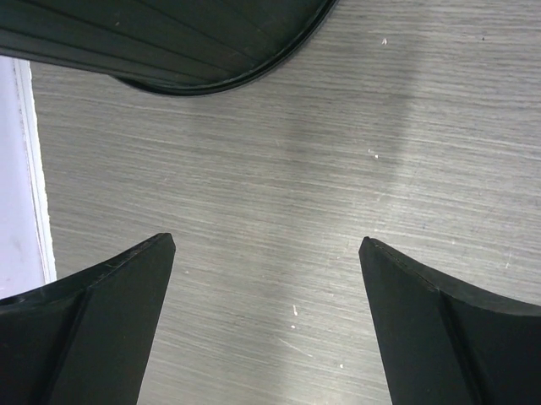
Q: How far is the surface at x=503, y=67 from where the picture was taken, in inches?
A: 7.6 inches.
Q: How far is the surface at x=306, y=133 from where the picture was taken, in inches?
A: 9.1 inches.
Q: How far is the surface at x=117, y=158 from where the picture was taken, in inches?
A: 10.8 inches.
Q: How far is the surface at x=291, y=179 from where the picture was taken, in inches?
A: 9.6 inches.
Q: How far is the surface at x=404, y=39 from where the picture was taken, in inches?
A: 7.9 inches.
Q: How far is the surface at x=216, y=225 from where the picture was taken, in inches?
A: 10.7 inches.
